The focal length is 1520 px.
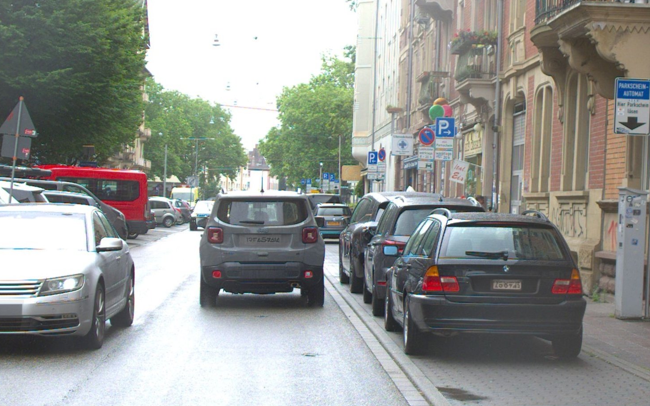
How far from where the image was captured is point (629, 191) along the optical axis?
77.0ft

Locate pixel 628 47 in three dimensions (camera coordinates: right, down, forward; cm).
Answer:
(413, -210, 2085)

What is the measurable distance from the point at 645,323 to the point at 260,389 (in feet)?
29.6

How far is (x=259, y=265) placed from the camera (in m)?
20.9

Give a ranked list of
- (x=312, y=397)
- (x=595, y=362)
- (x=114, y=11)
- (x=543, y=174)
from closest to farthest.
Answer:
1. (x=312, y=397)
2. (x=595, y=362)
3. (x=543, y=174)
4. (x=114, y=11)

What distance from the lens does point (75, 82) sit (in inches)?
2125

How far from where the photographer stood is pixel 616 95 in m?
23.0

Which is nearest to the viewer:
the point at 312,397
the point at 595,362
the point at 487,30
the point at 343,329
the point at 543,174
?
the point at 312,397

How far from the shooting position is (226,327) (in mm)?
18058

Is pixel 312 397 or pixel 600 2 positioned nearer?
pixel 312 397

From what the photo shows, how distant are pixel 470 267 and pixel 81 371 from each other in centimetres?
379

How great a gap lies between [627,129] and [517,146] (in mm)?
15513

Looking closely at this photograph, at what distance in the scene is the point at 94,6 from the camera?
55.3m

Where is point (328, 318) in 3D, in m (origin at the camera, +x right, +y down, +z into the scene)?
(0.04, 1.47, 19.49)

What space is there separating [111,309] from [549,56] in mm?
17908

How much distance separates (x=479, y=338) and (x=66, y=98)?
1730 inches

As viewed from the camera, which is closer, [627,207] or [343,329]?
[343,329]

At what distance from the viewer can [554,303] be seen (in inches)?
558

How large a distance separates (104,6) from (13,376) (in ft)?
143

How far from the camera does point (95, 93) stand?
55447 millimetres

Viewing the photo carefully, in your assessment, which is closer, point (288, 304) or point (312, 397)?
point (312, 397)

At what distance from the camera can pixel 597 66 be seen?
22.9 metres

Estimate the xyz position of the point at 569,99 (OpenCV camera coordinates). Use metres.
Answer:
(4.54, -1.92, 28.43)
